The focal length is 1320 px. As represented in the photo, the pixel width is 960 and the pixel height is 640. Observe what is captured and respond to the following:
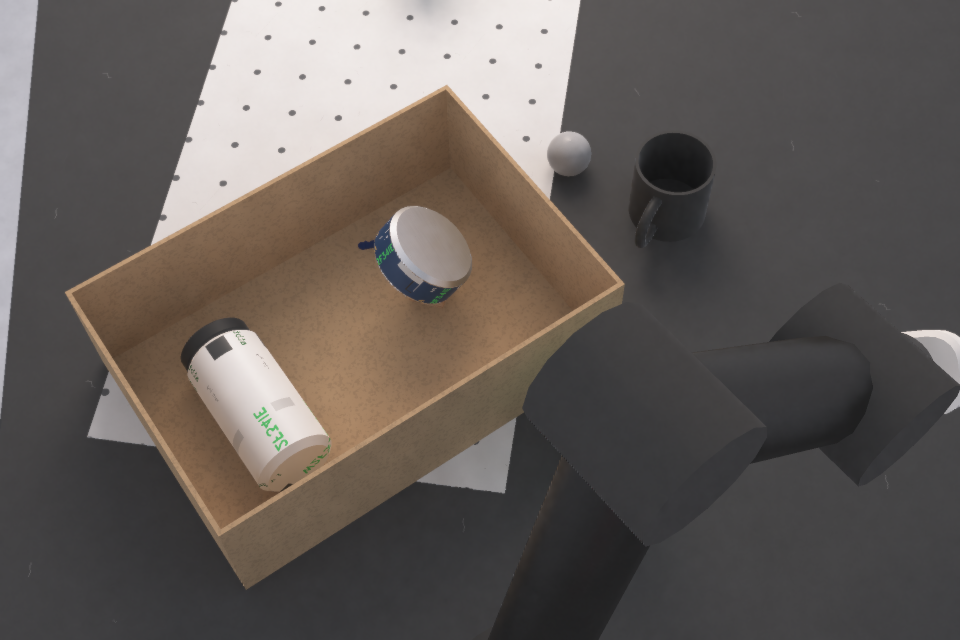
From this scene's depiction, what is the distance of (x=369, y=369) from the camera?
1.178 meters

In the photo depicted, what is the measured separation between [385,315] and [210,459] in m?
0.204

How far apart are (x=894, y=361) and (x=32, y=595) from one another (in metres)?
0.725

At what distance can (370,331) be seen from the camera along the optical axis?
1198mm

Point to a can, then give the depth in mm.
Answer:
(422,255), 1128 mm

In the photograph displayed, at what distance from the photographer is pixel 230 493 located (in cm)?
112.0

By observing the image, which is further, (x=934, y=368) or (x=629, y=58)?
(x=629, y=58)

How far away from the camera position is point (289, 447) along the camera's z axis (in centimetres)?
106.5

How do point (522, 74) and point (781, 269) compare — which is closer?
point (781, 269)

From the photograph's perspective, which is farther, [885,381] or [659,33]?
[659,33]

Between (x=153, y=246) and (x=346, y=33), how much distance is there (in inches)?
15.31

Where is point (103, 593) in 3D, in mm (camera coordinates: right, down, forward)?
(-308, 224, 1082)

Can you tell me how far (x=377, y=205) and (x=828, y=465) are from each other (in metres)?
0.479

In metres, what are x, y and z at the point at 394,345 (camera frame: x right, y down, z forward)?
(-0.077, 0.023, 1.190)

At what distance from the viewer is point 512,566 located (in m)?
1.088

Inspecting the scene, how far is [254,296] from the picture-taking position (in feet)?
3.999

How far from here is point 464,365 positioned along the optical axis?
3.868ft

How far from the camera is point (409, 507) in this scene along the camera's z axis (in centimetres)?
111.5
